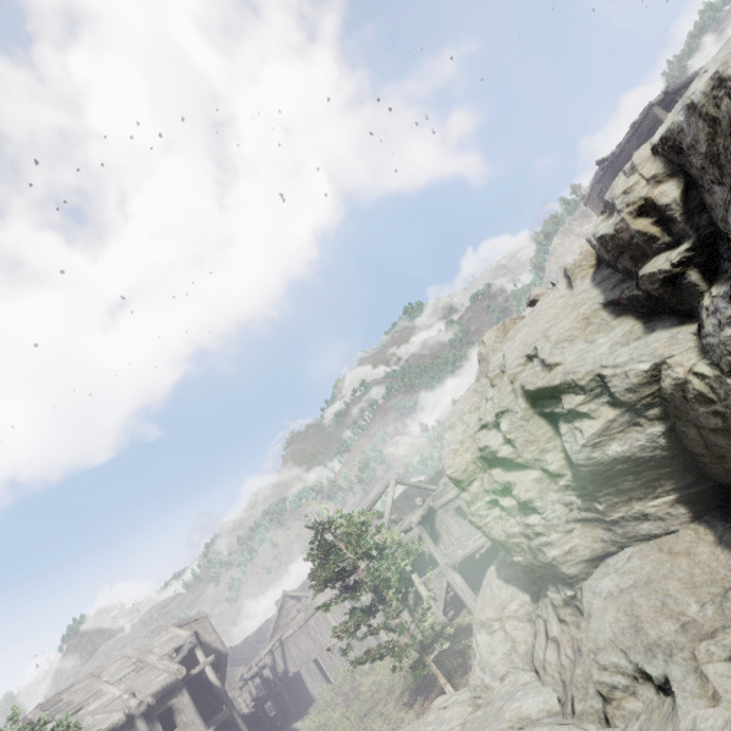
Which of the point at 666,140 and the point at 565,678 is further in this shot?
the point at 565,678

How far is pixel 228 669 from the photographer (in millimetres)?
52549

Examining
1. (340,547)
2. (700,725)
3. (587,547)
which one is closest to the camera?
(700,725)

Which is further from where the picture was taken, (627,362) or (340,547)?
(340,547)

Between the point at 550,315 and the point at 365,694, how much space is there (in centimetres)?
2616

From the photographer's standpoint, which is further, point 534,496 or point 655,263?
point 534,496

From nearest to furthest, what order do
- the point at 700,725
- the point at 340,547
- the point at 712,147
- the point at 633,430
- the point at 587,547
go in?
the point at 712,147
the point at 700,725
the point at 633,430
the point at 587,547
the point at 340,547

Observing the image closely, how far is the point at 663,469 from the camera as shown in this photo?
5761 millimetres

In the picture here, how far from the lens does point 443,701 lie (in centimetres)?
1098

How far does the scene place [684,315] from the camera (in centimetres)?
521

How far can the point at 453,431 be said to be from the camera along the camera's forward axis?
32.2 feet

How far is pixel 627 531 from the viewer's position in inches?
251

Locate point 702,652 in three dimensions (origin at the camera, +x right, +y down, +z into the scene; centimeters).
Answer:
(361, 308, 473)

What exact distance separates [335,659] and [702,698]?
115 feet

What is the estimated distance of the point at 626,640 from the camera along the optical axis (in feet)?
18.7

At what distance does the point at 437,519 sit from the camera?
1028 inches

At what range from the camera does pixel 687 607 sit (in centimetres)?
522

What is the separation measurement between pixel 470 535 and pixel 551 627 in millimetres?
17519

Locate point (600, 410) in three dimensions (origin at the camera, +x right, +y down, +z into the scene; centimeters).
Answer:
(305, 60, 592)

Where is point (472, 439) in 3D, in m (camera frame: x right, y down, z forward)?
(2.16, 1.51, 9.19)

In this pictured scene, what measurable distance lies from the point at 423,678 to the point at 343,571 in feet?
28.3

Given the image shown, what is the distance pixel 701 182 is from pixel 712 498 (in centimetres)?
385

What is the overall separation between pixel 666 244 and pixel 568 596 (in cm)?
552
